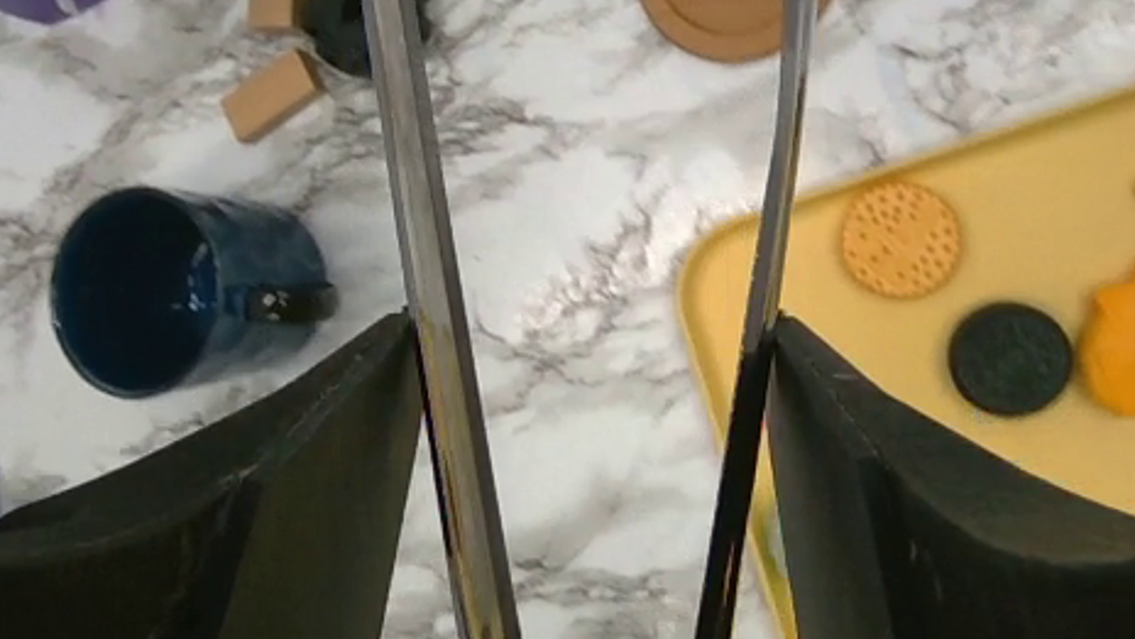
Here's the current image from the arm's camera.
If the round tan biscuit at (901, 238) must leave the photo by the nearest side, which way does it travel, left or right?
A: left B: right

B

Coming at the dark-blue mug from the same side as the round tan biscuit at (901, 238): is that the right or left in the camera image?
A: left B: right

B

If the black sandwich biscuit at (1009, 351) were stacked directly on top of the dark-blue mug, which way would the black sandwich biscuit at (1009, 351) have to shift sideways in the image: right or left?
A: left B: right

A

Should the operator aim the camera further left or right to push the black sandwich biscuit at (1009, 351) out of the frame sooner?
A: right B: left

B

